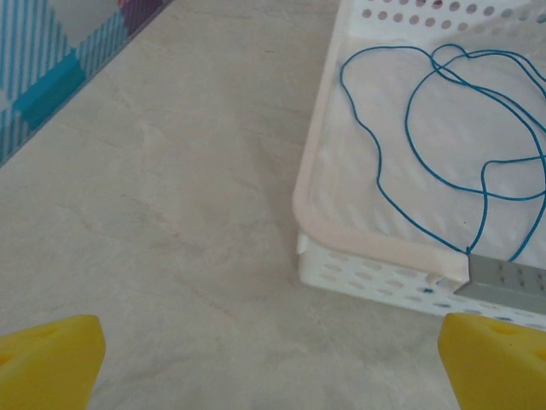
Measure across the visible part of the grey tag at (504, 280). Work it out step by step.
Real span ≈ 1.5 cm
Endpoints: (499, 304), (509, 261)
Span in pixels = √((509 - 499)² + (304 - 261)²) = 44 px
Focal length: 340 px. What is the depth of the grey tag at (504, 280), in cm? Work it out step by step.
Distance from the camera = focal length × real span / span in pixels = 340 × 1.5 / 44 = 11.6 cm
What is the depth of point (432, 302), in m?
0.165
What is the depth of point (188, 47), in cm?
32.3
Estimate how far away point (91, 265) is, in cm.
20.0
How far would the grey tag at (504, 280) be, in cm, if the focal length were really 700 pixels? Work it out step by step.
Distance from the camera = focal length × real span / span in pixels = 700 × 1.5 / 44 = 23.9 cm
